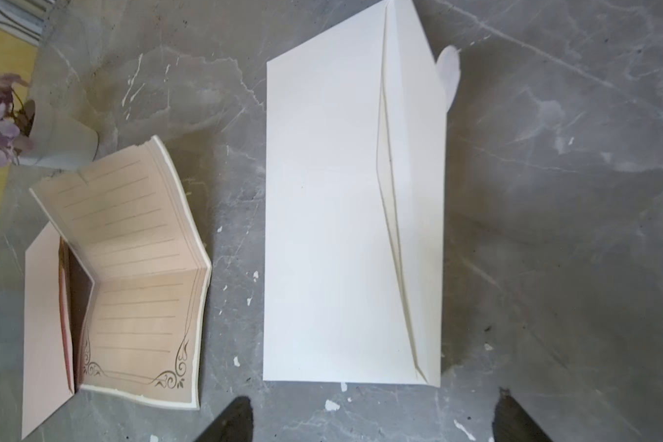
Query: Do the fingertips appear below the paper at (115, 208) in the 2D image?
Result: Yes.
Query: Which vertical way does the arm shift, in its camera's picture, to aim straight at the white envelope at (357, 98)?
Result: Up.
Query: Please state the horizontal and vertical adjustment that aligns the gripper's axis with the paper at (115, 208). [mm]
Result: 213 millimeters left, 24 millimeters down.
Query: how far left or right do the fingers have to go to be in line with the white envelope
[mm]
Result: 8 millimeters left.
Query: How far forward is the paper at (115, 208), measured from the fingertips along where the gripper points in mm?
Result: Approx. 190 millimeters.
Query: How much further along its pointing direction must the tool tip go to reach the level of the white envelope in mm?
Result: Approx. 169 millimeters.
